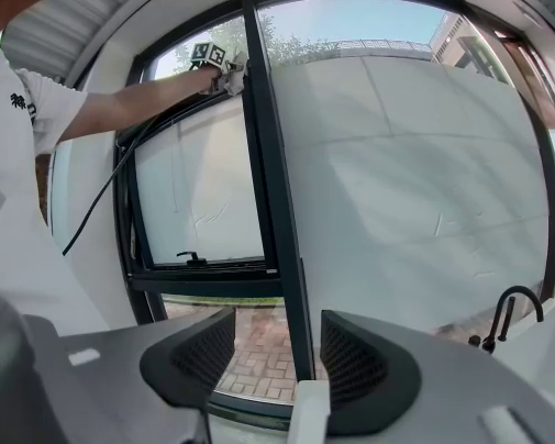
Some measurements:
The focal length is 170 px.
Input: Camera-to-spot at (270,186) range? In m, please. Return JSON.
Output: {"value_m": 0.479}
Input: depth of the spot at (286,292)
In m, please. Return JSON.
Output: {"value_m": 0.468}
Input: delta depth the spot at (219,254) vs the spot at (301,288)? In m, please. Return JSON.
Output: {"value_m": 0.224}
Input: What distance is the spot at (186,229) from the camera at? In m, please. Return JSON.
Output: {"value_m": 0.719}
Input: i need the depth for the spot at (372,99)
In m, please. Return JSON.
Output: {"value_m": 0.497}
